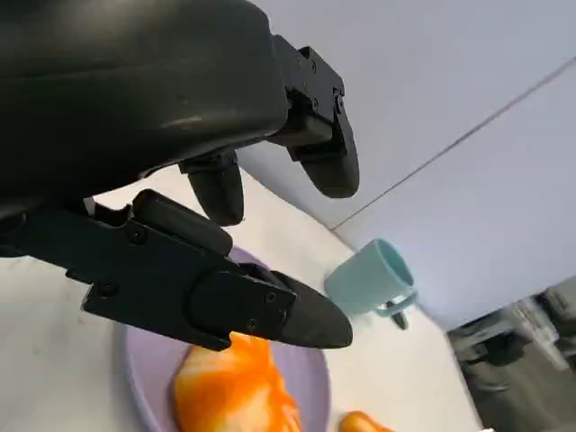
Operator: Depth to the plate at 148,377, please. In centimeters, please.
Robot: approx. 23.0cm
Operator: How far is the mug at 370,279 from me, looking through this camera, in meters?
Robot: approx. 0.430m
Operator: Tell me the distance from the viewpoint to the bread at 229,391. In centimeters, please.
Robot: approx. 22.3cm
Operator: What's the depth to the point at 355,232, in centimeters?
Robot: approx. 58.8cm
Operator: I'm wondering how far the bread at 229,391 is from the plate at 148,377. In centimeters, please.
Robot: approx. 5.5cm
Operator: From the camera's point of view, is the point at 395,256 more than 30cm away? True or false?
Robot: true
